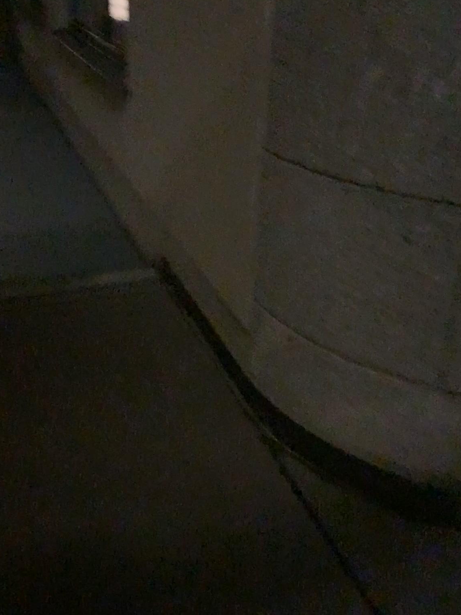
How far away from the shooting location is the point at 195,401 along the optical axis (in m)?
2.36

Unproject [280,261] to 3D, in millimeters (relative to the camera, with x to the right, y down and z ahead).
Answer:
(151, -137, 1932)

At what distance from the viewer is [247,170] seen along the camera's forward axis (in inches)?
78.1

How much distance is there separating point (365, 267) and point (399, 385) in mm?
347

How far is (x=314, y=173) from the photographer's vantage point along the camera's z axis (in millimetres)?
1724

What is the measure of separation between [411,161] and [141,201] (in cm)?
201

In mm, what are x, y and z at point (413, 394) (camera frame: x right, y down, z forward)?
(500, 237, 1790)

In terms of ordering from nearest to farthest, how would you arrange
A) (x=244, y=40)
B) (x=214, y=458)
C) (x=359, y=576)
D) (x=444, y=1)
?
1. (x=444, y=1)
2. (x=359, y=576)
3. (x=244, y=40)
4. (x=214, y=458)

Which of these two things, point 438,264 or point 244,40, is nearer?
point 438,264

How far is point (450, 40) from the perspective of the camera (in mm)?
1359

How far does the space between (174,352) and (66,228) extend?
4.61 feet

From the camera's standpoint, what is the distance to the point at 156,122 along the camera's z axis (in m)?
2.84

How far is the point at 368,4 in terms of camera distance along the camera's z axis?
1.44m

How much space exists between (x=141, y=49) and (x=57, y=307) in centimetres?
126

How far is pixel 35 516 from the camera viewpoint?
1.88 m

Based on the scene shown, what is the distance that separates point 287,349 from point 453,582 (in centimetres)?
77

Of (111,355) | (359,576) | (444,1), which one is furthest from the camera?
(111,355)

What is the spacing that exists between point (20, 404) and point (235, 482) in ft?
2.76

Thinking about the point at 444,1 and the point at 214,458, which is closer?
the point at 444,1

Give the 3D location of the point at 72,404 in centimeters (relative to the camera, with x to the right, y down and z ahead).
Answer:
(-57, 35, 232)

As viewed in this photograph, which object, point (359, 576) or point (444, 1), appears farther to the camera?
point (359, 576)

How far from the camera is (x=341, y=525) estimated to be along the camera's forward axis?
1884mm

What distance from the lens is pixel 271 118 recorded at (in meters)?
1.81
